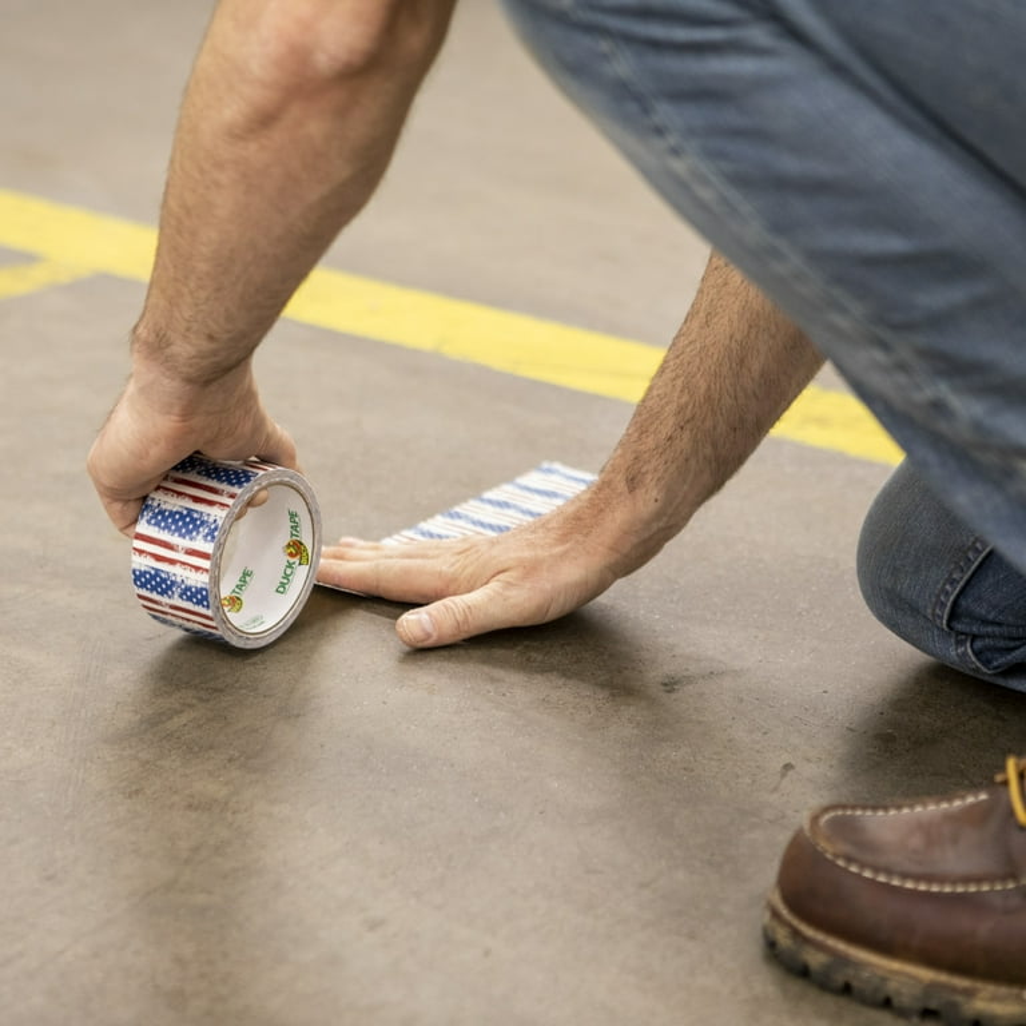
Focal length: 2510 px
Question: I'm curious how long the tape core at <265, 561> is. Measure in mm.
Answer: 77

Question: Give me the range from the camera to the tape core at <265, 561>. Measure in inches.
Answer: 49.5

